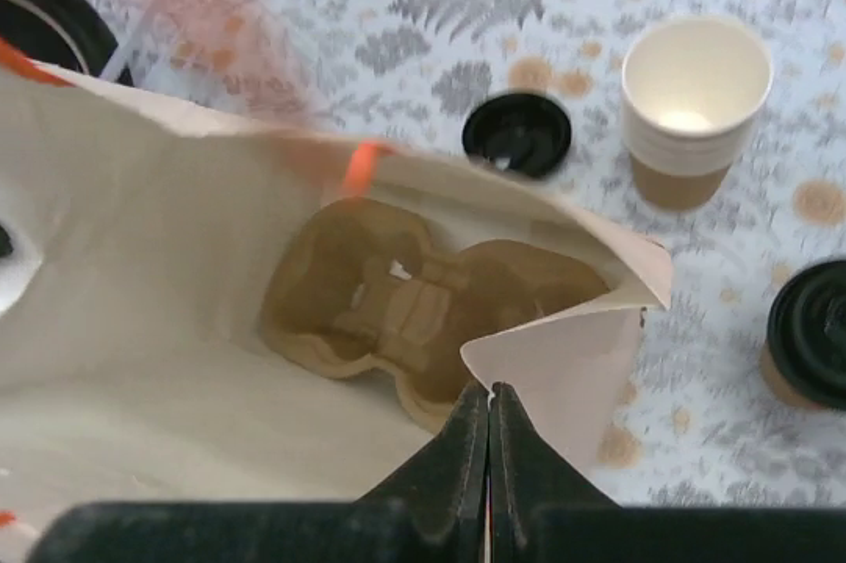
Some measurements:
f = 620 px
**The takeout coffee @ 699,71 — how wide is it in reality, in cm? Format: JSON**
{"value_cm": 7.6}

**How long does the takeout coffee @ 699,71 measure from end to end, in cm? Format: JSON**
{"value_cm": 12.8}

